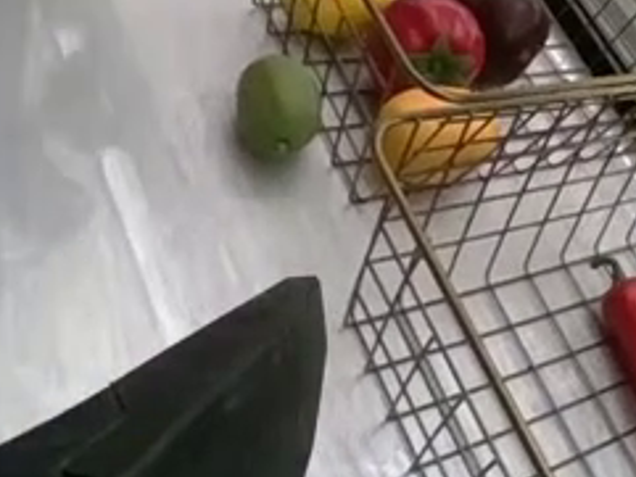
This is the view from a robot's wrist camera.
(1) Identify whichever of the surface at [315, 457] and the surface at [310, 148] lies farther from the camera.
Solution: The farther one is the surface at [310, 148].
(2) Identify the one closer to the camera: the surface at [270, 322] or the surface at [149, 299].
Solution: The closer one is the surface at [270, 322].
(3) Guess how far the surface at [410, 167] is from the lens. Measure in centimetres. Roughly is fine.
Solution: It's roughly 48 cm from the lens.
